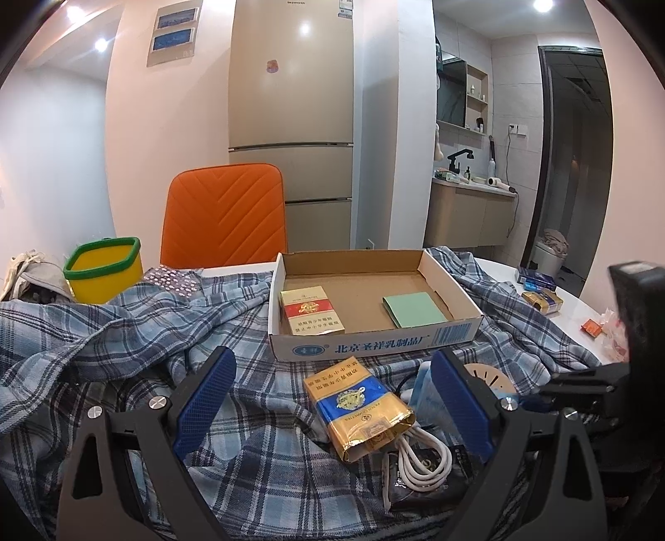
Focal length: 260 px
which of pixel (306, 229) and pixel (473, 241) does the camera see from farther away pixel (473, 241)
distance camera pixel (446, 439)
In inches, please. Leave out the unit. 6.1
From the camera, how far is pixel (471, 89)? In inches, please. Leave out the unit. 52.7
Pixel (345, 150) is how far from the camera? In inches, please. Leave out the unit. 38.3
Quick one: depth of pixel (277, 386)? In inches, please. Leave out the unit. 8.6
